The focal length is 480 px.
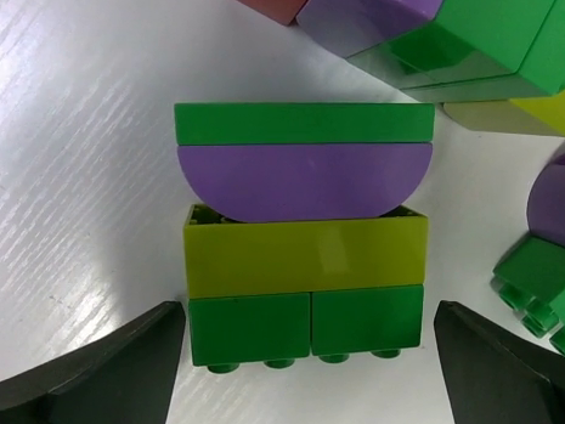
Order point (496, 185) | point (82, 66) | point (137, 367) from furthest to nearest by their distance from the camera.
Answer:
point (496, 185)
point (82, 66)
point (137, 367)

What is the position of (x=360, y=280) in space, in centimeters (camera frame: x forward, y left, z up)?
(12.6, -2.1, -1.8)

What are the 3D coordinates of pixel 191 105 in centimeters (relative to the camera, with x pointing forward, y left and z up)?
(11.3, 2.1, 2.4)

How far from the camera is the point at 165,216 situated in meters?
0.147

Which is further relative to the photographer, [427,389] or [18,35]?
[427,389]

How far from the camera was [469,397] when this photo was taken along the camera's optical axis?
113mm

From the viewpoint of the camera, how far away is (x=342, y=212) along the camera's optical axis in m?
0.122

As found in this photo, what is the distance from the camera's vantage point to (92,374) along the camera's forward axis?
0.091 metres

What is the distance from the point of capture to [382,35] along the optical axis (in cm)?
10.6

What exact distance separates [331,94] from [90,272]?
9.0 cm

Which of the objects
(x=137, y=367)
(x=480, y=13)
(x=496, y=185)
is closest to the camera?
(x=480, y=13)

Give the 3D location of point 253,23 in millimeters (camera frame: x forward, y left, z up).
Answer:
(140, 8, 53)

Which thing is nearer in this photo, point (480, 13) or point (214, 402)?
point (480, 13)

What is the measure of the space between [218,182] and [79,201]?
0.051 meters

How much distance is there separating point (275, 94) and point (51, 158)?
0.066 meters

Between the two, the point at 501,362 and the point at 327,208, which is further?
the point at 327,208

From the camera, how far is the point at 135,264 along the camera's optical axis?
148 mm

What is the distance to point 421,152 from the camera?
12.1 cm

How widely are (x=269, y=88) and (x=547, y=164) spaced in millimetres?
98

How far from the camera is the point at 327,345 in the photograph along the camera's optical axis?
12.8 centimetres

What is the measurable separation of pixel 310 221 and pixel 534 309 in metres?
0.081

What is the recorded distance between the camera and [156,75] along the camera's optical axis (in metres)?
0.139
